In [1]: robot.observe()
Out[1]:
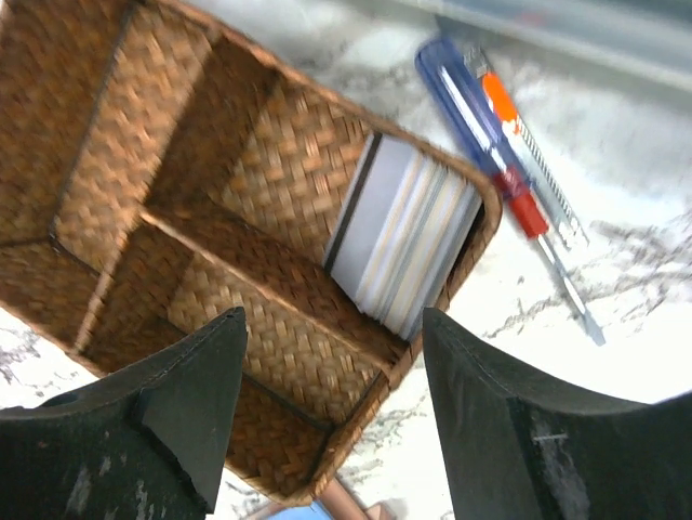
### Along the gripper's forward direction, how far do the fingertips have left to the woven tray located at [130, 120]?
0.179 metres

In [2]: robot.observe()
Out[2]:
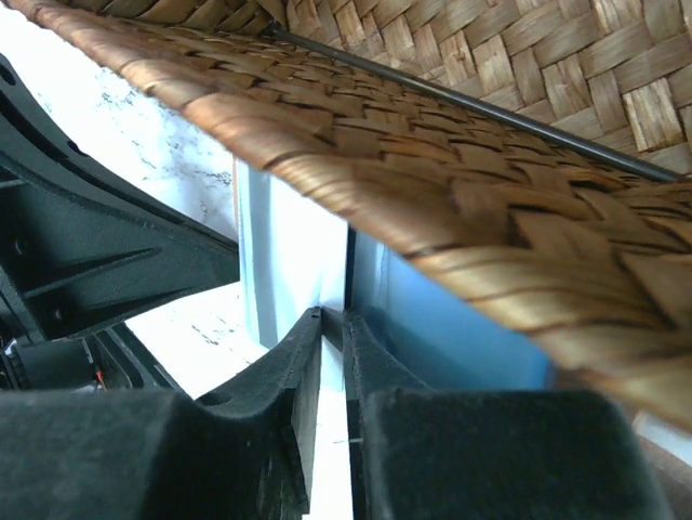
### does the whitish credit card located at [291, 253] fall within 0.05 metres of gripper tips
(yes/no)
yes

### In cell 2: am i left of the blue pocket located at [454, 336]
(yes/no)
yes

